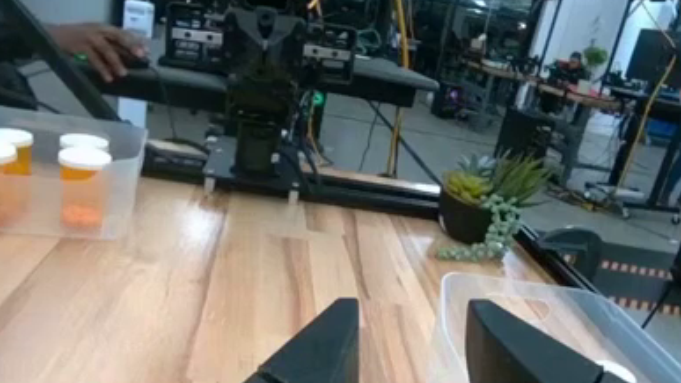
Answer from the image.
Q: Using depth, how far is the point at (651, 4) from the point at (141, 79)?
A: 4.935 m
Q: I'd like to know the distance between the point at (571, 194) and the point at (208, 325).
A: 4.156 m
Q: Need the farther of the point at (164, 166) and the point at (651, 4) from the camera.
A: the point at (651, 4)
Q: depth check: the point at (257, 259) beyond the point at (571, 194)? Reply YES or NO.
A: NO
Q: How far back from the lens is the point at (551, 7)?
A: 4.930 m
